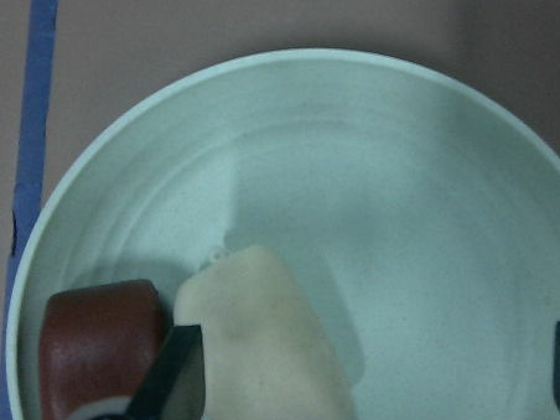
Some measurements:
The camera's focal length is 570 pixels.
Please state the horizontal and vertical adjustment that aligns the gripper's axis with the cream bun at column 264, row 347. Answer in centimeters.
Go 3.6 cm left and 2.3 cm down.
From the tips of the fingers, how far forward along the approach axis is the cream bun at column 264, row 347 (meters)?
Estimated 0.040 m.
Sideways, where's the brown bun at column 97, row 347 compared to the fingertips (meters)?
Looks like 0.083 m left.
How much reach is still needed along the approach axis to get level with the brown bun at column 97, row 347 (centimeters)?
Looks like 1.2 cm.
